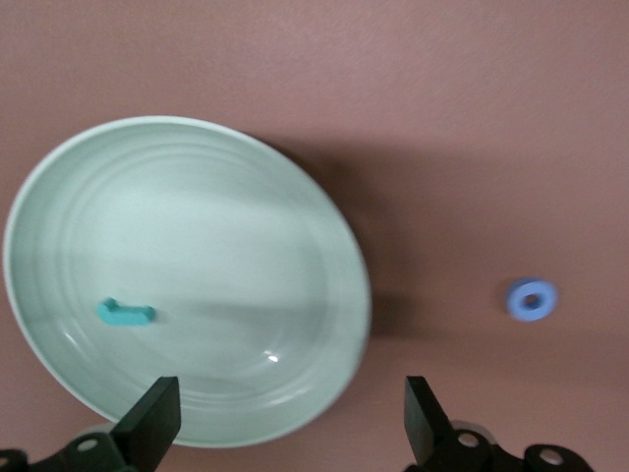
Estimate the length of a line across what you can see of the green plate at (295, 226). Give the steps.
Physical size ≈ 19.5 cm
Edges: (9, 216), (364, 344)
Size in pixels = sqrt((364 - 9)^2 + (344 - 216)^2) = 377 px
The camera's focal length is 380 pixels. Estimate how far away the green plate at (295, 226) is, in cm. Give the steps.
Depth = focal length * physical size / size in pixels = 380 * 19.5 / 377 = 19.7 cm
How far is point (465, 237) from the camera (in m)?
0.210
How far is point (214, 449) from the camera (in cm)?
27.2
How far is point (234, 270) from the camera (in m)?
0.221
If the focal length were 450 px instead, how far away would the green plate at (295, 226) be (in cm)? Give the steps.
Depth = focal length * physical size / size in pixels = 450 * 19.5 / 377 = 23.3 cm
